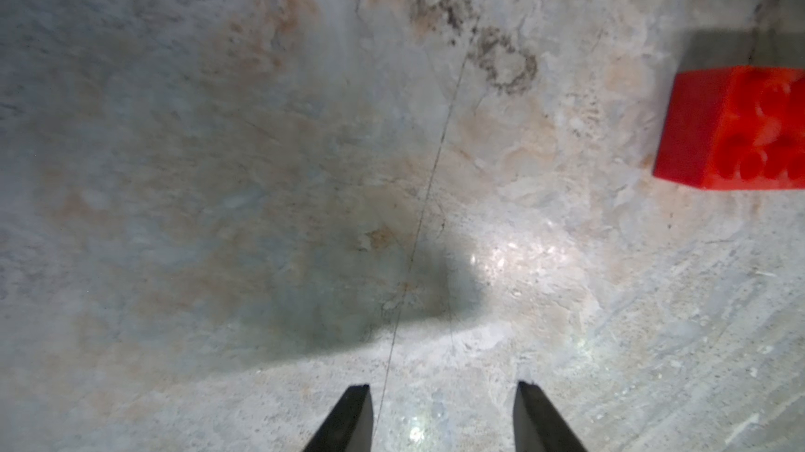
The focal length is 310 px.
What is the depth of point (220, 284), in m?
0.10
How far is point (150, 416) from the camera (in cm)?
10.7
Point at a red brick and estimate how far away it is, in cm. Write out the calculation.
Pixel: (763, 131)
Edges: (773, 189), (778, 68)
Size in pixels = sqrt((778 - 773)**2 + (189 - 68)**2) = 121 px
True size ~ 3.3 cm
Depth = focal length * true size / size in pixels = 310 * 3.3 / 121 = 8.5 cm
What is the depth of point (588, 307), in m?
0.12
